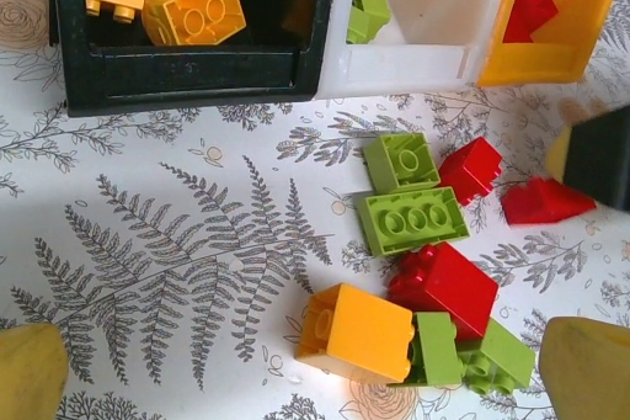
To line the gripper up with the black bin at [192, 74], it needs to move 2 inches left.
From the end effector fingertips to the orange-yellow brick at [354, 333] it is 5 inches.
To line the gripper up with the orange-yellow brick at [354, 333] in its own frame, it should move 1 inch right and 3 inches down.
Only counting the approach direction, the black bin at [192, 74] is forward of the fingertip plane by 6 inches.
